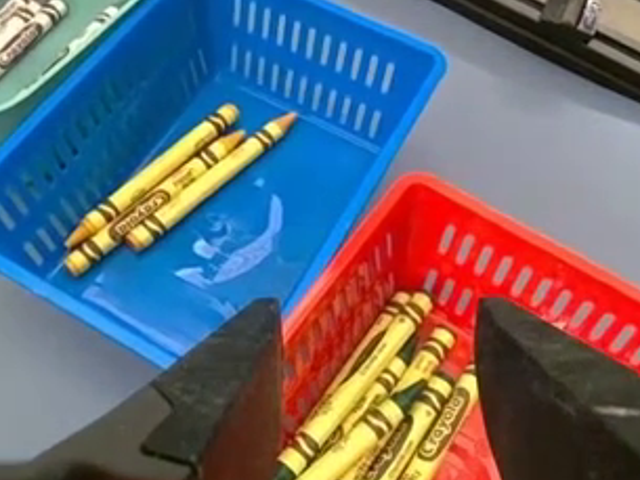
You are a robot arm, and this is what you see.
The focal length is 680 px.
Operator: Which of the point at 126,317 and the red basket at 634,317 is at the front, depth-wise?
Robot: the red basket at 634,317
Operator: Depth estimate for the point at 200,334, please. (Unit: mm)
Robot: ~251mm
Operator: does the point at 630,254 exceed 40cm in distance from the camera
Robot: no
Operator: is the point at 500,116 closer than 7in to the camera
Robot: no
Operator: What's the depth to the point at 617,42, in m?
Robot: ~0.319m
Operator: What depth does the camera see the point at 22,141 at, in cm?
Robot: ~22.2cm
